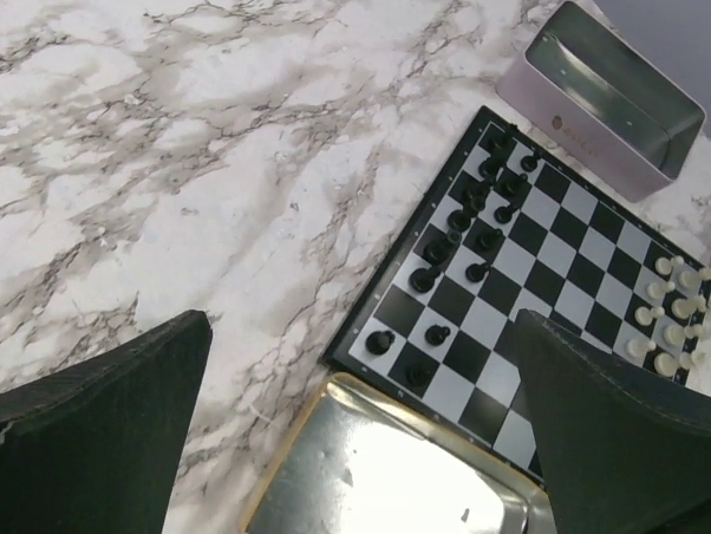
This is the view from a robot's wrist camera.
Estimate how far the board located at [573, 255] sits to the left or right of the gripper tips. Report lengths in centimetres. right 17.6
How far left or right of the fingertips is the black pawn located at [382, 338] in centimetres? right 0.6
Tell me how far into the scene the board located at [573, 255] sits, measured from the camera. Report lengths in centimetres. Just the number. 45.4
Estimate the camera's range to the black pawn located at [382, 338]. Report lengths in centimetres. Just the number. 37.3
